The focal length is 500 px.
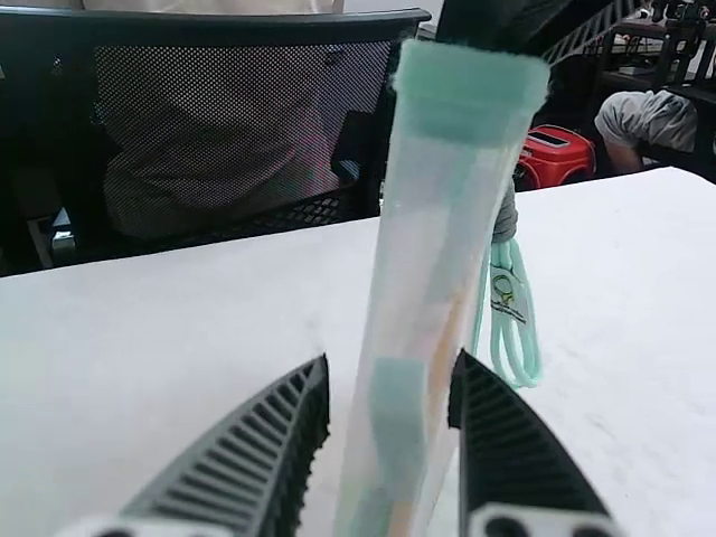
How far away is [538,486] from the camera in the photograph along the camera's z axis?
0.087 meters

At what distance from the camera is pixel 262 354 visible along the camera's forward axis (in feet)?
1.241

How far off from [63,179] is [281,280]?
0.411 metres

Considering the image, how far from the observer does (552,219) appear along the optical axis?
0.584m

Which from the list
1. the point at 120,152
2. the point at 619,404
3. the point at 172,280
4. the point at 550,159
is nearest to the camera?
the point at 619,404

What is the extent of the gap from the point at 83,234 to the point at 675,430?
0.749m

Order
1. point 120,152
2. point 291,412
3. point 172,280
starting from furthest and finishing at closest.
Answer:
point 120,152 > point 172,280 > point 291,412

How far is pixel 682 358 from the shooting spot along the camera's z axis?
369mm

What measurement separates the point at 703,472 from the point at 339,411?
0.213 m

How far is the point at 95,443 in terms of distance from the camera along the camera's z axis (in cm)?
30.8

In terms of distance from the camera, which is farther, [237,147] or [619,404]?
[237,147]

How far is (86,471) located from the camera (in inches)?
11.45

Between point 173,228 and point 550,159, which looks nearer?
point 173,228

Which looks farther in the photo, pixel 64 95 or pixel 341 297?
pixel 64 95

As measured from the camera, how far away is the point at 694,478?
0.281 meters

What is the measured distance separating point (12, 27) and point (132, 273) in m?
0.323

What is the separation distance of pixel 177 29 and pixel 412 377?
60.2cm

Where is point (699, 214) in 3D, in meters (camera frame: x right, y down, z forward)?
(0.397, -0.063, 0.592)

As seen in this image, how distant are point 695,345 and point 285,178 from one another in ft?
1.950

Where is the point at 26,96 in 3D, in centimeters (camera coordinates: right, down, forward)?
(-40.0, -20.6, 60.7)

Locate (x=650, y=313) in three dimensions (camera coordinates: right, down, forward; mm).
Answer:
(240, 37, 419)

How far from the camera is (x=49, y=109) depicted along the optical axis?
0.623 m

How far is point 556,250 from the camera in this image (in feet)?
1.703
